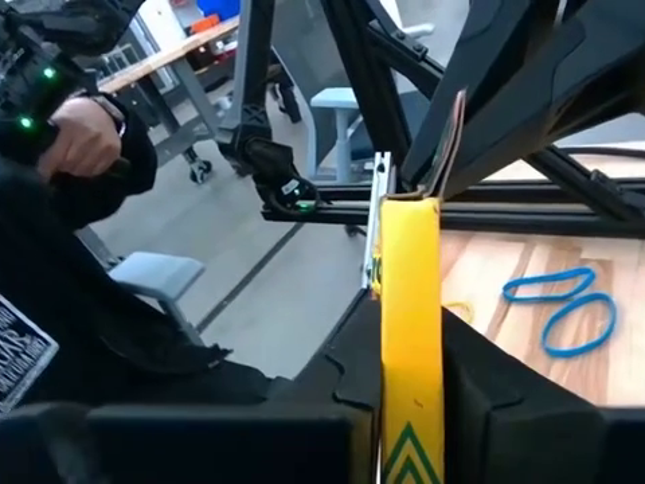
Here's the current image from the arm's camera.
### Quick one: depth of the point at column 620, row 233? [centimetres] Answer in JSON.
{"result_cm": 38.8}

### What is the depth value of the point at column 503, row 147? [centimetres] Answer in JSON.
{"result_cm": 10.3}

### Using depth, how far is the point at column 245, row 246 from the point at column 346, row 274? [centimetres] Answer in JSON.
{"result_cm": 85.5}

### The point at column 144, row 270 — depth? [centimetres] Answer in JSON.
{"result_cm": 92.0}

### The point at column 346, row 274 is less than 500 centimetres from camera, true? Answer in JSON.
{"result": true}

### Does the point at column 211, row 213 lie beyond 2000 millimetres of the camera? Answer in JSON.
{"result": true}

